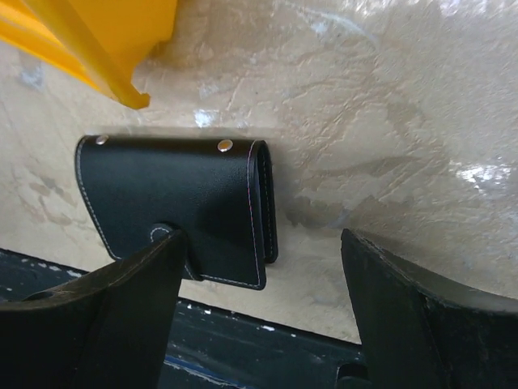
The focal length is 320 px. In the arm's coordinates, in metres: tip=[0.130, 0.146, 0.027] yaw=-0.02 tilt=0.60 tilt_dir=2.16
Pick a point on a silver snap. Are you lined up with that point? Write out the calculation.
Silver snap: at (225, 145)
Spot straight below the gripper: (264, 235)
Gap right in the picture ≈ -0.018 m
Gap up in the picture ≈ 0.042 m
Picture right, in the arm's axes = (cos(yaw), sin(yaw)) = (cos(-0.02), sin(-0.02)) = (1.000, -0.020)
Picture up, in the arm's axes = (-sin(yaw), cos(yaw)) = (0.020, 1.000)
Move = gap right · picture right + gap up · picture up = -0.018 · (1.000, -0.020) + 0.042 · (0.020, 1.000) = (-0.017, 0.042) m
Target = tip + move = (0.130, 0.146) + (-0.017, 0.042) = (0.113, 0.188) m
Distance to move = √((-0.017)² + 0.042²) = 0.045 m
Lined up (within 0.02 m)? 0.045 ≥ 0.02, so no
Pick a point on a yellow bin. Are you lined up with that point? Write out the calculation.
Yellow bin: at (95, 40)
Spot straight below the gripper: (264, 235)
Gap right in the picture ≈ -0.036 m
Gap up in the picture ≈ 0.081 m
Picture right, in the arm's axes = (cos(yaw), sin(yaw)) = (cos(-0.02), sin(-0.02)) = (1.000, -0.020)
Picture up, in the arm's axes = (-sin(yaw), cos(yaw)) = (0.020, 1.000)
Move = gap right · picture right + gap up · picture up = -0.036 · (1.000, -0.020) + 0.081 · (0.020, 1.000) = (-0.034, 0.082) m
Target = tip + move = (0.130, 0.146) + (-0.034, 0.082) = (0.096, 0.228) m
Distance to move = √((-0.034)² + 0.082²) = 0.089 m
Lined up (within 0.02 m)? 0.089 ≥ 0.02, so no
